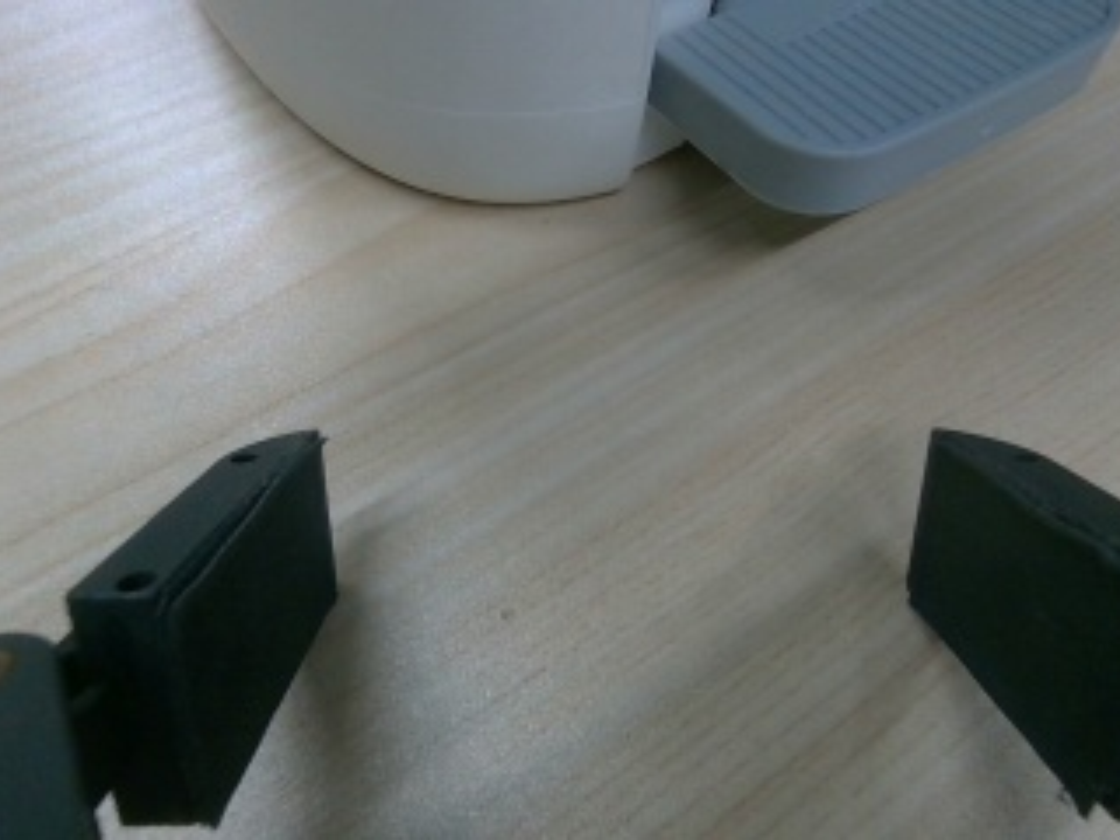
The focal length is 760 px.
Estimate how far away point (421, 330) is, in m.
0.128
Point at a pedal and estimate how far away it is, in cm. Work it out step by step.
Location: (890, 89)
Endpoints: (656, 108), (1051, 108)
Size in the image = 1051 − 656 = 395 px
Physical size ≈ 6.2 cm
Distance from the camera = focal length × physical size ÷ size in the image = 760 × 6.2 ÷ 395 = 11.9 cm
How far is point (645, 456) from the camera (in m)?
0.117
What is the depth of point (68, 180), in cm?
14.4
